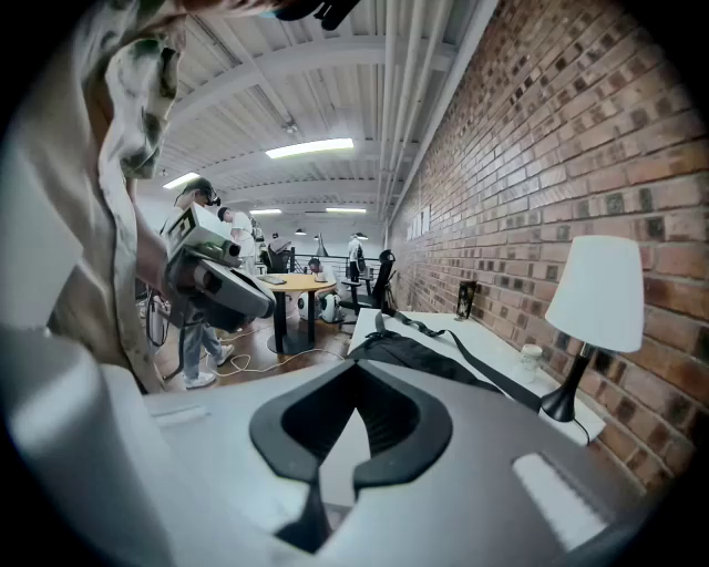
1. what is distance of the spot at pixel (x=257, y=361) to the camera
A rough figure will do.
Roughly 1.4 m from the viewpoint.
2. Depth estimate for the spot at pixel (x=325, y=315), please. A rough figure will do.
Close to 2.4 m.
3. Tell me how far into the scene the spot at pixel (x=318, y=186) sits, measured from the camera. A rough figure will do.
I'd estimate 4.0 m.
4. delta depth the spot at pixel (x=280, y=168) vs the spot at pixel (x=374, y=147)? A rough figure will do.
Something like 1.0 m.
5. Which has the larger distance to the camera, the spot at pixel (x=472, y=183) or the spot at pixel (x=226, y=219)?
The spot at pixel (x=226, y=219), I'd say.
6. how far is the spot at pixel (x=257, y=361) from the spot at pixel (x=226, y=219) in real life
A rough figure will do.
2.1 m or so.
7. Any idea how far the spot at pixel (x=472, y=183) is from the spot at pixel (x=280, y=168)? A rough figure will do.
Close to 4.1 m.
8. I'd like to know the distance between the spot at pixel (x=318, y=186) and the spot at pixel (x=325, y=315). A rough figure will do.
Roughly 3.4 m in a straight line.
